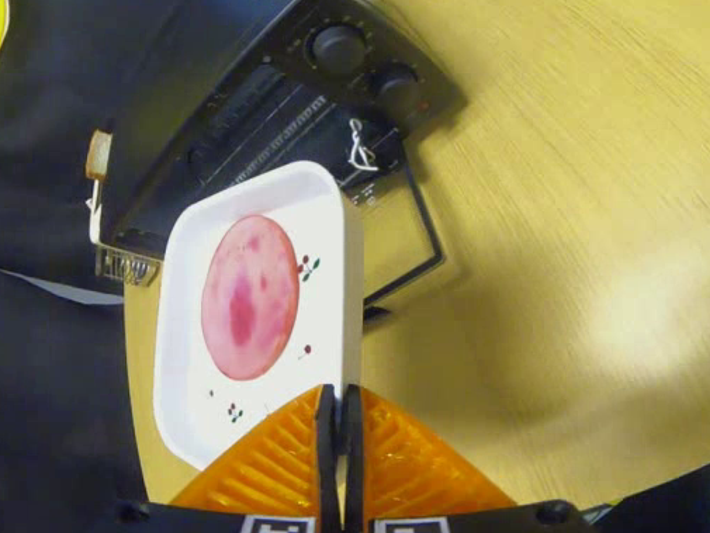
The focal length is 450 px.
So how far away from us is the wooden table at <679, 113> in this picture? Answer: 23.6 centimetres
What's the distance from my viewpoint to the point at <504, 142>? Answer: 34.9 centimetres
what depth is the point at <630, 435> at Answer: 21.7 centimetres
